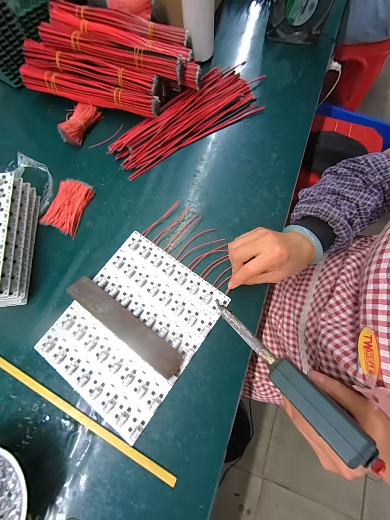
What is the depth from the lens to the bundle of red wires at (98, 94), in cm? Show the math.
Edges: (21, 74), (158, 109)
Real size across the line of sight ≈ 29.0 cm
Size in the image = √((158 - 21)² + (109 - 74)²) = 141 px
Focal length ≈ 190 px
Distance = focal length · real size / size in the image = 190 · 29.0 / 141 = 39.1 cm
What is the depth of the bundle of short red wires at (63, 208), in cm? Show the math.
Edges: (79, 180), (56, 229)
Real size across the line of sight ≈ 9.9 cm
Size in the image = √((79 - 56)² + (229 - 180)²) = 54 px
Distance = focal length · real size / size in the image = 190 · 9.9 / 54 = 34.8 cm
